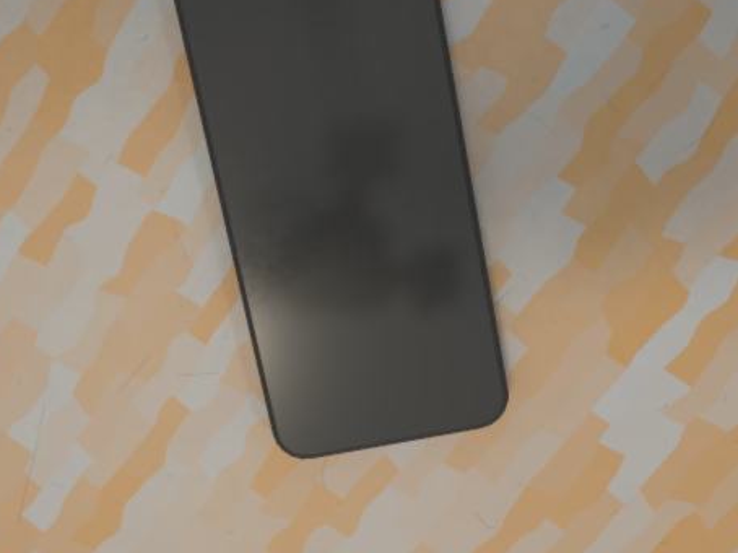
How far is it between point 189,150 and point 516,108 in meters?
0.094

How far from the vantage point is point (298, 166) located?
0.217 meters

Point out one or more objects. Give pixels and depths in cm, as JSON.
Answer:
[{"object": "phone", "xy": [345, 182], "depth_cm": 21.8}]

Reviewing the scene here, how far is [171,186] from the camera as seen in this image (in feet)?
0.742

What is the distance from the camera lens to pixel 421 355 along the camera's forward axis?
226 mm

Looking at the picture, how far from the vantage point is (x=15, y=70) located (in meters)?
0.221

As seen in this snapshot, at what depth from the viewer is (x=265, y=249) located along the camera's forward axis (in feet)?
0.725

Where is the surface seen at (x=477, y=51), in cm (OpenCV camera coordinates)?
(3.0, -6.3, 22.1)

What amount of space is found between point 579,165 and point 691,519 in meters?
0.114

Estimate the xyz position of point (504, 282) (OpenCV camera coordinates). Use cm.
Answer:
(4.0, 0.2, 23.1)

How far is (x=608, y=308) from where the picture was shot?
23.3cm

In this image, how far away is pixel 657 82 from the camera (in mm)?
223

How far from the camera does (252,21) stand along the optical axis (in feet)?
0.694

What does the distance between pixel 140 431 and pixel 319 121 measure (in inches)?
4.31

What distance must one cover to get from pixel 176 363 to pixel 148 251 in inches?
1.38
